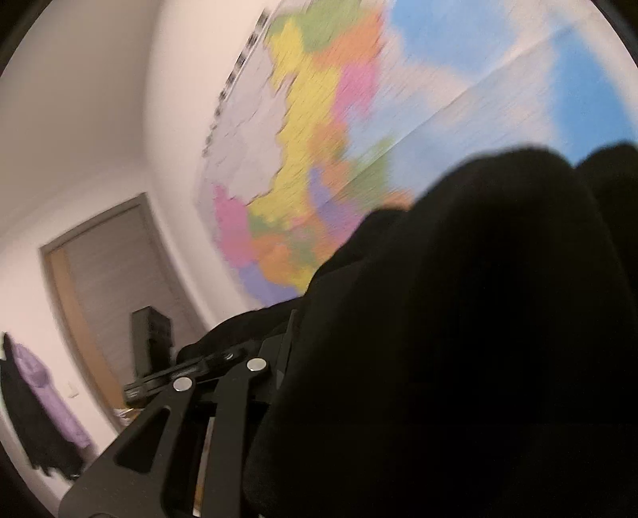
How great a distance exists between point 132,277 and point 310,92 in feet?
4.671

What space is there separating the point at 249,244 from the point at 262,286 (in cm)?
10.7

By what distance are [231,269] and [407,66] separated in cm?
64.1

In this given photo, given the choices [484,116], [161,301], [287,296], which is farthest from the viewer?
[161,301]

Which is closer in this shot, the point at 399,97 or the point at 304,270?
the point at 399,97

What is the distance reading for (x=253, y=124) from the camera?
0.331 meters

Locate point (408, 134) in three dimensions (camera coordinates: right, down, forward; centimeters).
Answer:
(7.9, -11.2, 19.1)

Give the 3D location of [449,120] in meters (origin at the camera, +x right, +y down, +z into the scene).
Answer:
(0.106, -0.115, 0.159)

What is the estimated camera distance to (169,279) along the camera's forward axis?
48.40 inches

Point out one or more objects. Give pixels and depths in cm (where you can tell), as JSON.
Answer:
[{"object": "dark box", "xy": [152, 331]}, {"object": "map", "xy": [319, 159], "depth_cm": 27.6}]

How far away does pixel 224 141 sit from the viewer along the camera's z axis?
0.411 meters

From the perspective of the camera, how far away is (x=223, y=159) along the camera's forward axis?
1.447 ft

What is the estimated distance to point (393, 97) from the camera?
7.11 inches

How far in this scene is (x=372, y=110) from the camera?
0.202 metres

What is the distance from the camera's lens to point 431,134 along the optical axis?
0.176 meters

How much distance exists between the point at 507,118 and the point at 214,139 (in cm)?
49.8

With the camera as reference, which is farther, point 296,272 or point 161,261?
point 161,261

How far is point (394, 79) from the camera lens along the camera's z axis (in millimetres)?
171
